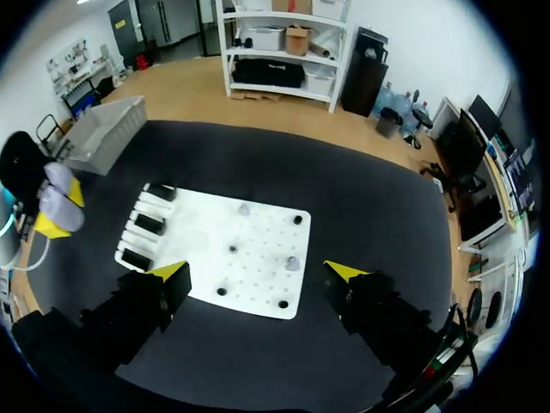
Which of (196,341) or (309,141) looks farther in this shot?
(309,141)

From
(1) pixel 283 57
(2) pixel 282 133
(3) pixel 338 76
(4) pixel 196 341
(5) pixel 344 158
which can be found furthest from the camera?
(1) pixel 283 57

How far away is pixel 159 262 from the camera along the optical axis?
8.95 inches

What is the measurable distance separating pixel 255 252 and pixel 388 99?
2.220m

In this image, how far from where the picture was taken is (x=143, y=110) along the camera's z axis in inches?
15.16

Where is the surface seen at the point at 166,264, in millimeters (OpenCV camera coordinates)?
(-140, 93, 226)

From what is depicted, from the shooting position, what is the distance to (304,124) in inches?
61.11

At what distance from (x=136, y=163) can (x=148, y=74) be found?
4091 mm

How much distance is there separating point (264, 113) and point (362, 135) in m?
0.991

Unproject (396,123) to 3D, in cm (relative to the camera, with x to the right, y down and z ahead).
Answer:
(130.7, -75.8, 130.6)

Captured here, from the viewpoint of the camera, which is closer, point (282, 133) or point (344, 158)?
point (344, 158)

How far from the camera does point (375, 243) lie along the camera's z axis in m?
0.252

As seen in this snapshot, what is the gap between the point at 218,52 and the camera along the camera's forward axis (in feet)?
8.811

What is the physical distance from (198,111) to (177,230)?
181.3 centimetres

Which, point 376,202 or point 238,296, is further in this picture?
point 376,202

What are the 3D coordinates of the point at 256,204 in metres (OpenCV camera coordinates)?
(-0.010, 0.005, 0.279)

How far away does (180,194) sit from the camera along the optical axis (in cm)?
28.5

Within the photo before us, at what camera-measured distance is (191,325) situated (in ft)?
0.625

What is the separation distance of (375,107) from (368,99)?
21.5 cm

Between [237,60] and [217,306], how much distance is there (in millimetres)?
2315

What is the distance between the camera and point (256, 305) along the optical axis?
0.206 metres

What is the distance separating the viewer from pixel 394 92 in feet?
4.541

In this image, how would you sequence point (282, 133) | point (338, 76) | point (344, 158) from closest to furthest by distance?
point (344, 158), point (282, 133), point (338, 76)
